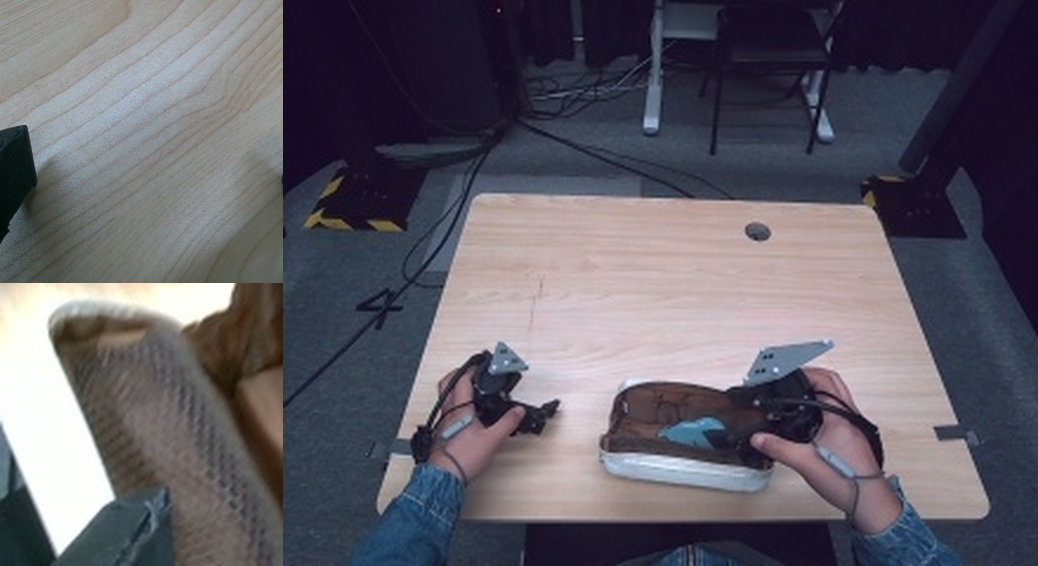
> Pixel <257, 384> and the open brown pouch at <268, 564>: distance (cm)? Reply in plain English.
Roughly 10.9 centimetres in a straight line.
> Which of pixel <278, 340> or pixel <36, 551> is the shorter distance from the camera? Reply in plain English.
Closer: pixel <278, 340>
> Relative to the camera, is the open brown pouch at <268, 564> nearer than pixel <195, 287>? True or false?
True
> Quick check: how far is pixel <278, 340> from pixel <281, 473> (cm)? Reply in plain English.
~5.5 centimetres
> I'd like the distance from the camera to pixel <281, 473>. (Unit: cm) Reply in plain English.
I'd say 23.8 centimetres.
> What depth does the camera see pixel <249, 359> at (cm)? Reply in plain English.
Pixel <249, 359> sits about 25.3 centimetres away.
